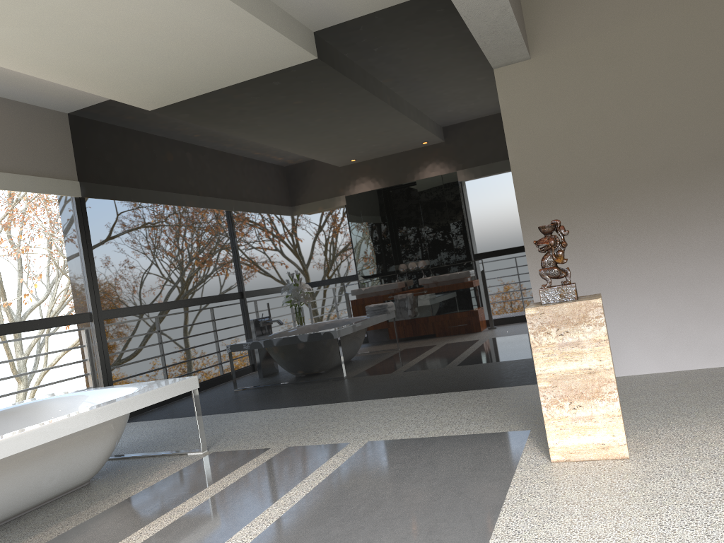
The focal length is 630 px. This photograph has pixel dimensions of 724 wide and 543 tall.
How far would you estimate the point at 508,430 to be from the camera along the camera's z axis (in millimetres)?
3450

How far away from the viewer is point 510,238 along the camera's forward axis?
457 centimetres

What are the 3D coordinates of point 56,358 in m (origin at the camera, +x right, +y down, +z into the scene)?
(-9.03, 2.75, 18.55)

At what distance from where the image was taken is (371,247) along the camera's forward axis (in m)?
4.96

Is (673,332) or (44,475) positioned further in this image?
(673,332)

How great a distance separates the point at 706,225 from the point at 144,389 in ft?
12.3

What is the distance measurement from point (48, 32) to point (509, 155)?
3.16 meters

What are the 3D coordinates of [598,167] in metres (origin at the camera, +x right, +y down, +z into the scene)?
(1.64, -0.67, 4.35)

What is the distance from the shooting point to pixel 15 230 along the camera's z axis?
7.07 metres

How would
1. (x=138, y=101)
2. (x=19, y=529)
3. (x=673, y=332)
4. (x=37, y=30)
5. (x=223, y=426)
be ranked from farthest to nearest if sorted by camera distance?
1. (x=138, y=101)
2. (x=223, y=426)
3. (x=673, y=332)
4. (x=37, y=30)
5. (x=19, y=529)

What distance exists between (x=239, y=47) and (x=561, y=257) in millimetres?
2946

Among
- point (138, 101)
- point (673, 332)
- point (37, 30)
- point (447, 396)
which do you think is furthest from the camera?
point (138, 101)

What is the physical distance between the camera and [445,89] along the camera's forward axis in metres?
4.71

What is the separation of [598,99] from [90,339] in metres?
8.28

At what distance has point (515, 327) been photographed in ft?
15.0

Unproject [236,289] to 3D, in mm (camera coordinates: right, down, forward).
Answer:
(-1083, 210, 5412)

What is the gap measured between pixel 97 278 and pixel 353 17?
11.0 ft

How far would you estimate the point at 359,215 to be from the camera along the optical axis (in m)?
4.99

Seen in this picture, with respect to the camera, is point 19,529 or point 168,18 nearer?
point 19,529

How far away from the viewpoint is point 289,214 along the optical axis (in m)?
5.21

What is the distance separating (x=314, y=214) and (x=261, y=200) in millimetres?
516

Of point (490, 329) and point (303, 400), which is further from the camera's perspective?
point (303, 400)

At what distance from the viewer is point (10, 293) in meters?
6.82
